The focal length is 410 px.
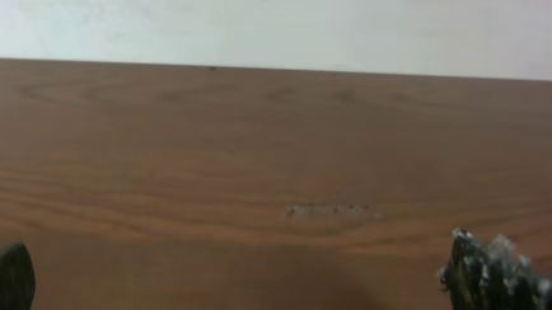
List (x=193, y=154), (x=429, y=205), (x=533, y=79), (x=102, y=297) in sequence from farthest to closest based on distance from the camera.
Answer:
1. (x=533, y=79)
2. (x=193, y=154)
3. (x=429, y=205)
4. (x=102, y=297)

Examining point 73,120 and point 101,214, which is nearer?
point 101,214

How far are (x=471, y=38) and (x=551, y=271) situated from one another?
365 mm

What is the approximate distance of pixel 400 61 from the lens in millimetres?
606

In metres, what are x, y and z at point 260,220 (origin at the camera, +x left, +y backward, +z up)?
(0.014, -0.348, -0.054)

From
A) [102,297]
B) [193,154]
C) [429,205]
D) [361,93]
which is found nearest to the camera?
[102,297]

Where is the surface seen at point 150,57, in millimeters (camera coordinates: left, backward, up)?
(184, -585, 143)

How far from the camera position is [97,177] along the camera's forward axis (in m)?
0.373

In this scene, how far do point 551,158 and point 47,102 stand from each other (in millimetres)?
573

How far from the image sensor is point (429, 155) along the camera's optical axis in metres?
0.451

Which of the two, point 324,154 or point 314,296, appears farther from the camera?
point 324,154

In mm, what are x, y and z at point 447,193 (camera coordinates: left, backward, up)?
(-156, -400, -35)

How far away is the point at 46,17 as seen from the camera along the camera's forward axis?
548 millimetres

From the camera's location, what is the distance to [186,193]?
1.199ft

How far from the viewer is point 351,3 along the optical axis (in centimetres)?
55.6

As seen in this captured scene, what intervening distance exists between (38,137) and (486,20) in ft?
1.919

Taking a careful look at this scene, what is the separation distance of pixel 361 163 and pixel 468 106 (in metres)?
0.214

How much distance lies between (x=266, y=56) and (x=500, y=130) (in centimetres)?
30.7

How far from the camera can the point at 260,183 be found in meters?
0.387

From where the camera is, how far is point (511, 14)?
0.578 m

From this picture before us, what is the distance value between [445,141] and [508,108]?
5.55 inches

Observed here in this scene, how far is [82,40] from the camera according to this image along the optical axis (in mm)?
567

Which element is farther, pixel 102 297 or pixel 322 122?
pixel 322 122
